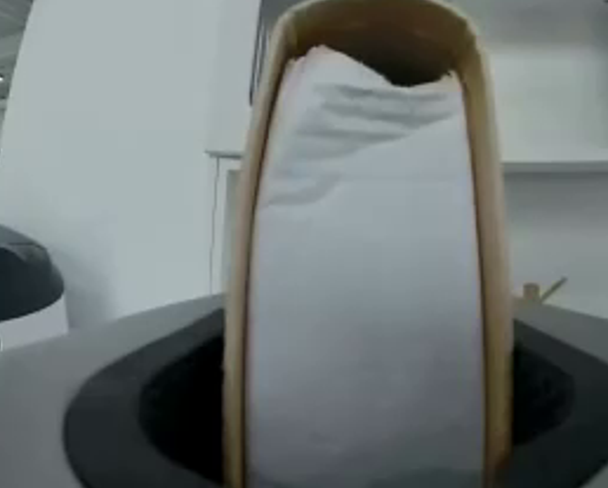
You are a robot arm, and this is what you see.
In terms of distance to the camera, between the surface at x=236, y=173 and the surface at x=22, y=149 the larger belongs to the surface at x=22, y=149.
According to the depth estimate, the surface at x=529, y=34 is 498 mm from the camera.
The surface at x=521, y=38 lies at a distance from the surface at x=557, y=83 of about 109 mm.
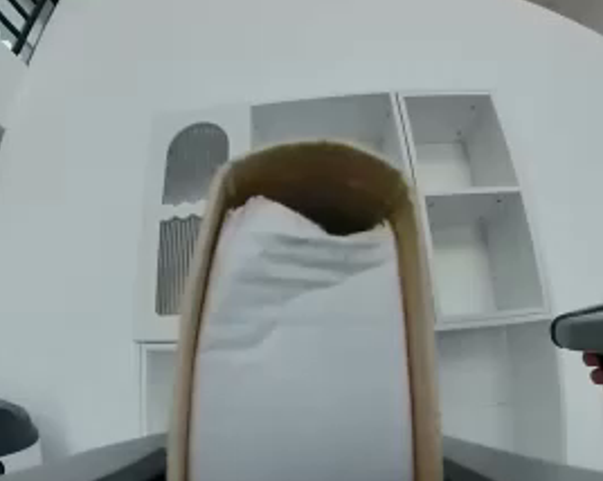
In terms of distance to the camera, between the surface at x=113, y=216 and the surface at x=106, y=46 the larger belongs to the surface at x=106, y=46.
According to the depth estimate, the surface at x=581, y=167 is 1052 mm from the camera.
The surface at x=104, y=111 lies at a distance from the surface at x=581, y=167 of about 1912 mm.
